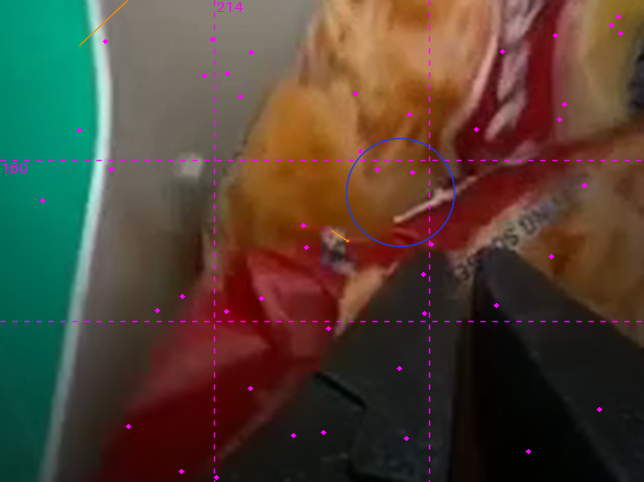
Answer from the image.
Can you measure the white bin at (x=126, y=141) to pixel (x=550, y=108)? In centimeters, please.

about 6.4 cm

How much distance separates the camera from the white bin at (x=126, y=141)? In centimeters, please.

about 14.6 cm

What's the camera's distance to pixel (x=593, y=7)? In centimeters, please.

about 10.5 cm

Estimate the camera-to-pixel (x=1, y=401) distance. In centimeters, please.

about 18.0 cm

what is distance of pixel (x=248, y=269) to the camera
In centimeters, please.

about 11.6 cm

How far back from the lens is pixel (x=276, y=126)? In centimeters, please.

about 13.1 cm

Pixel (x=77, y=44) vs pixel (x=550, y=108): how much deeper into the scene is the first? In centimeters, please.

about 11.5 cm

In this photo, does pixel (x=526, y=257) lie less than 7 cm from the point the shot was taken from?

no

